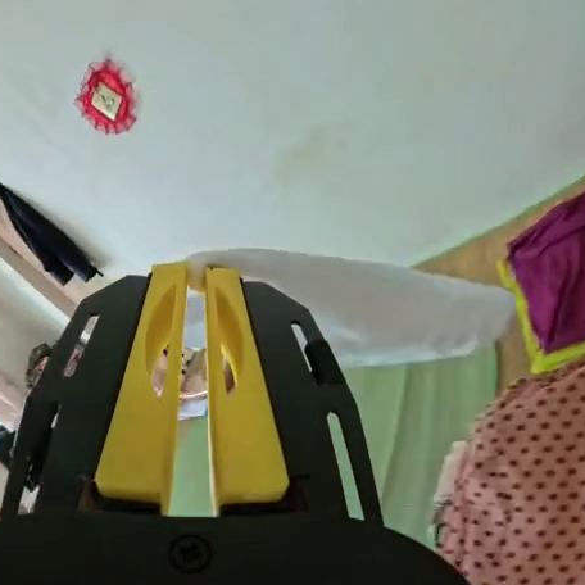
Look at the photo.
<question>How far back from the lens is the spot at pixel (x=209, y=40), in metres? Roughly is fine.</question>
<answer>I'd estimate 0.81 m.</answer>
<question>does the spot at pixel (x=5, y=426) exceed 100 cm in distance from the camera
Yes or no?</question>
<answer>yes</answer>
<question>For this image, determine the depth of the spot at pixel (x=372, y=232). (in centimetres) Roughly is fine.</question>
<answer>The spot at pixel (x=372, y=232) sits about 119 cm away.</answer>
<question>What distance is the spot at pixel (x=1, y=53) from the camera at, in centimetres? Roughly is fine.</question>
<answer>Somewhere near 91 cm.</answer>
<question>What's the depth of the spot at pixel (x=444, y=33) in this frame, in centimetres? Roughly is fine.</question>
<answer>The depth is 69 cm.</answer>
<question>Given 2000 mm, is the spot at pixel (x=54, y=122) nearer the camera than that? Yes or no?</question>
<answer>yes</answer>
